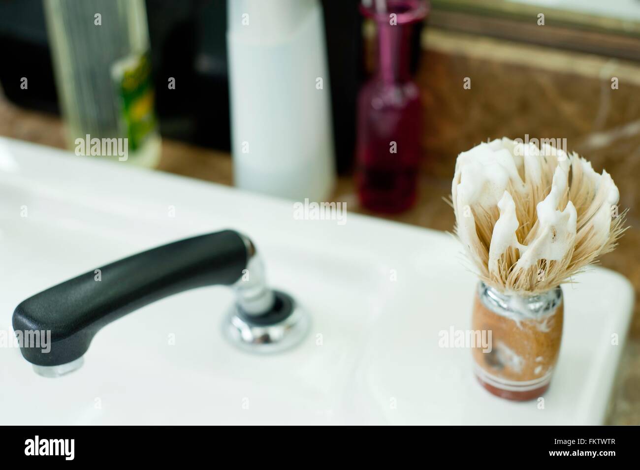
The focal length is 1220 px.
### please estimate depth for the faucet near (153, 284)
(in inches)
I'd estimate 22.9 in.

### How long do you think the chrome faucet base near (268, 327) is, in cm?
Somewhere around 4.7 cm.

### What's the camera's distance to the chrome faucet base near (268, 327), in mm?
Its depth is about 651 mm.

